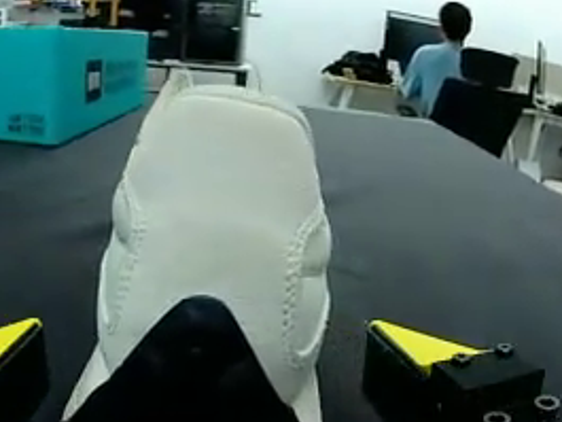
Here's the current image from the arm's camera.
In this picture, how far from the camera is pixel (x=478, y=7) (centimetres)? Approx. 294.6 centimetres.
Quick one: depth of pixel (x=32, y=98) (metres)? Approx. 0.439 metres.
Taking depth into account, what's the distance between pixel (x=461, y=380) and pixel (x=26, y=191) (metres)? Approx. 0.355 metres.
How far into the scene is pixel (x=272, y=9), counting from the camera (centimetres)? Approx. 295.1 centimetres.
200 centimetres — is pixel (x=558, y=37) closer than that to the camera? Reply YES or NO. NO.
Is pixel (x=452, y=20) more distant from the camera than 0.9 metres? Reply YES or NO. YES.
